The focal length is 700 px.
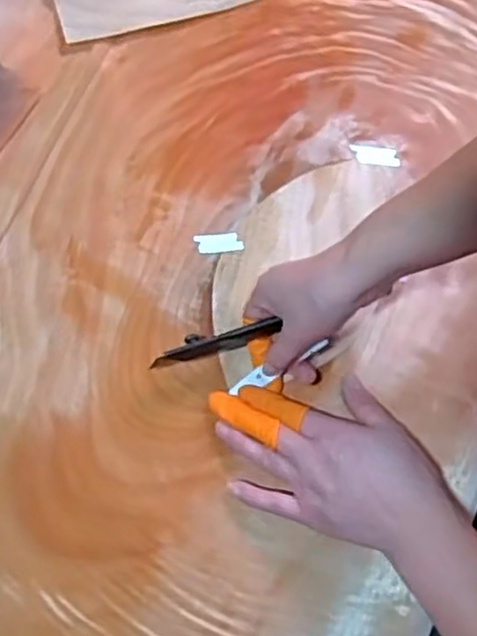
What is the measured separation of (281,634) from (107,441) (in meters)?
0.176

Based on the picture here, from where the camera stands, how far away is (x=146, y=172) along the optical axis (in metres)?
0.534

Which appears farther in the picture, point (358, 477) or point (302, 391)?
point (302, 391)

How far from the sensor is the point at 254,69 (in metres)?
0.541

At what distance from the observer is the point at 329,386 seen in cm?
51.7

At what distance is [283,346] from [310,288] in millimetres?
50

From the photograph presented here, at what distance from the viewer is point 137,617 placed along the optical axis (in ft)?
1.601

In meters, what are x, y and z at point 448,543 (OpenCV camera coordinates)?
(0.119, 0.126, 0.411)

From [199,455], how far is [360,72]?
1.048ft

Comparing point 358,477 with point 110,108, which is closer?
point 358,477

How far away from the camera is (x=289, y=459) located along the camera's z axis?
47.8 centimetres

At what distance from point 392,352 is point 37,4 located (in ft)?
1.301

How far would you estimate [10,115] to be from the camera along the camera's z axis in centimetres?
53.3

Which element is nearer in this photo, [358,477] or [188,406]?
[358,477]

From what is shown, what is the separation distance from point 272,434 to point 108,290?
161mm

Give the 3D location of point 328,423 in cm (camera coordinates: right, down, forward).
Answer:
(6.1, 7.0, 47.9)

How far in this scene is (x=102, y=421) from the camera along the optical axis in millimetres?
505

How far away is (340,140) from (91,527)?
338 millimetres

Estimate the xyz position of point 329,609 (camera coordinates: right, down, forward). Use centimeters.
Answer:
(6.2, 19.9, 49.9)

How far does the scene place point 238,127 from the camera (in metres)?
0.537

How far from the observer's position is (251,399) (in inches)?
19.67
